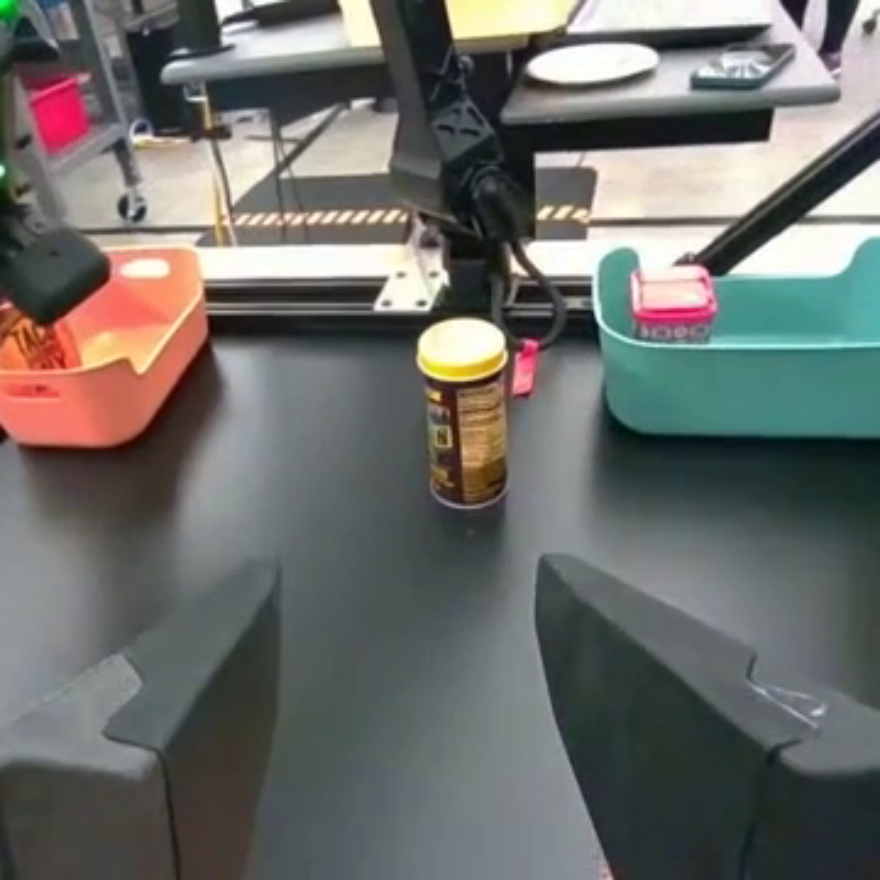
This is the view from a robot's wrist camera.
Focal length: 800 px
Gripper fingertips to the teal bin at <825, 358>, straight line: at most 27 centimeters? Return JSON.
=> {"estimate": false}
Direction check: does moving the yellow-lidded jar at <460, 358> to the teal bin at <825, 358> mean going left or right in the image? Return JSON.
=> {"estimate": "right"}
